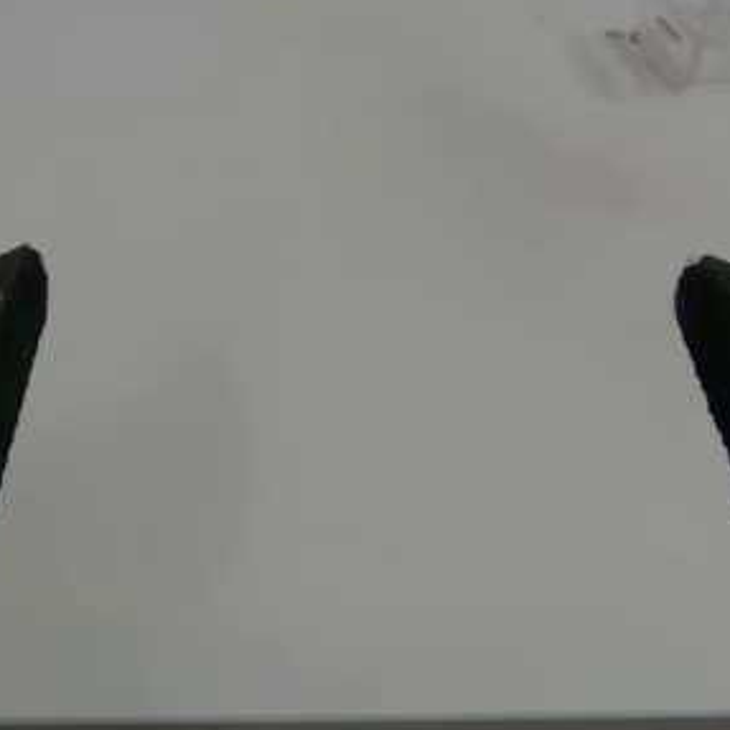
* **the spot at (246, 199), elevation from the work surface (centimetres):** 0
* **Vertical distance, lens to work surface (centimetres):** 23
